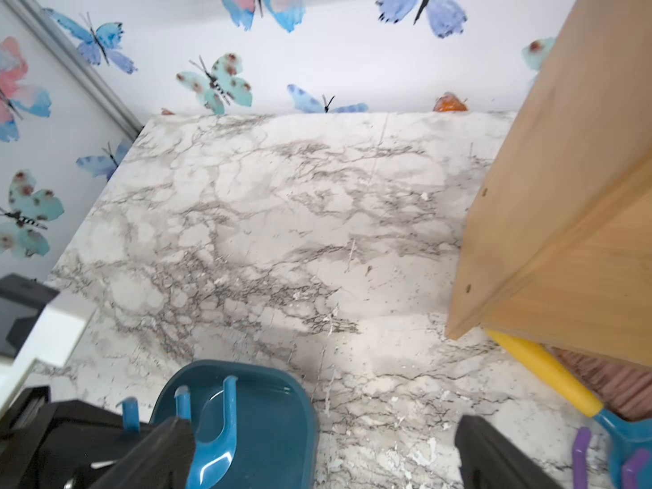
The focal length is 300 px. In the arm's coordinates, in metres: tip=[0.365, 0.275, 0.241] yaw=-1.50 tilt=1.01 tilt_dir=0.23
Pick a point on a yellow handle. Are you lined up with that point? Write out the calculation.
Yellow handle: at (526, 351)
Going straight down, the gripper lands at: (374, 448)
Gap right in the picture ~ 0.141 m
Gap up in the picture ~ 0.070 m
Picture right, in the arm's axes = (cos(yaw), sin(yaw)) = (cos(-1.50), sin(-1.50)) = (0.071, -0.997)
Picture up, in the arm's axes = (-sin(yaw), cos(yaw)) = (0.997, 0.071)
Move = gap right * picture right + gap up * picture up = 0.141 * (0.071, -0.997) + 0.070 * (0.997, 0.071) = (0.080, -0.136) m
Goal = tip + move = (0.365, 0.275) + (0.080, -0.136) = (0.445, 0.139) m
Distance to move = sqrt(0.080**2 + (-0.136)**2) = 0.158 m
Lined up (within 0.02 m)? 0.158 >= 0.02, so no
